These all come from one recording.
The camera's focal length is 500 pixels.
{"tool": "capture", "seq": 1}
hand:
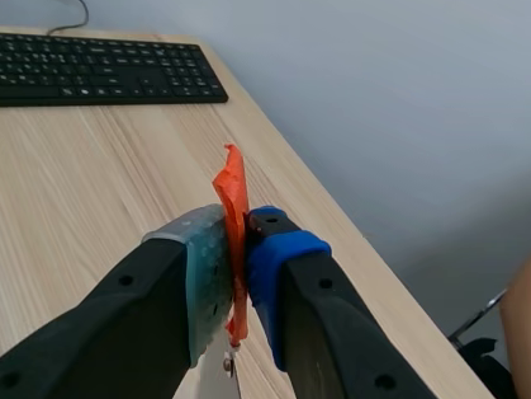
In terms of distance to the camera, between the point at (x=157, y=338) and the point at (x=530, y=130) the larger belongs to the point at (x=530, y=130).
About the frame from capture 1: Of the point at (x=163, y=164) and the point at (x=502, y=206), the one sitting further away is the point at (x=502, y=206).
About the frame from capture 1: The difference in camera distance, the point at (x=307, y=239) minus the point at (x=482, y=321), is -0.800 meters.
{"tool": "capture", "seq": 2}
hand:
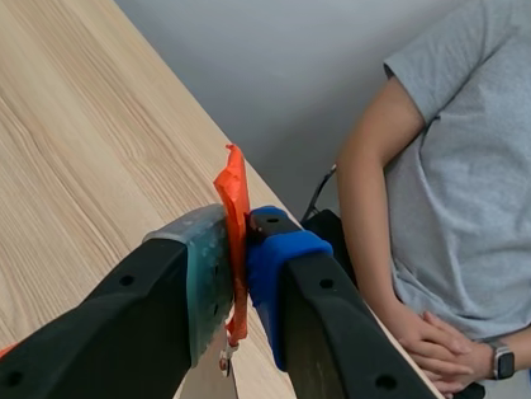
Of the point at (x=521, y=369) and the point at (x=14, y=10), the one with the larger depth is the point at (x=521, y=369).
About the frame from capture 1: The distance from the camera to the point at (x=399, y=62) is 0.750 meters.
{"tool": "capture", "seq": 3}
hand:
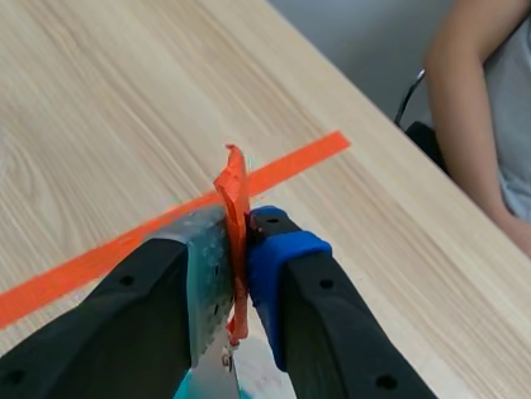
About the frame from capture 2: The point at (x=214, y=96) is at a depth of 1.019 meters.
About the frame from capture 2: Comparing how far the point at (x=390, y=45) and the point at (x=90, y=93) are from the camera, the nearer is the point at (x=90, y=93).
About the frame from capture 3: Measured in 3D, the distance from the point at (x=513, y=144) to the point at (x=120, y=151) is 0.523 meters.
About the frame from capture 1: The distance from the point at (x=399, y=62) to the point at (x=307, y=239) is 0.707 meters.
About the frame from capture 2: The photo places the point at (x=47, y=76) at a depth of 0.568 meters.
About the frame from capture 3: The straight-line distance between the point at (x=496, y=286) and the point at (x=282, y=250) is 0.364 meters.
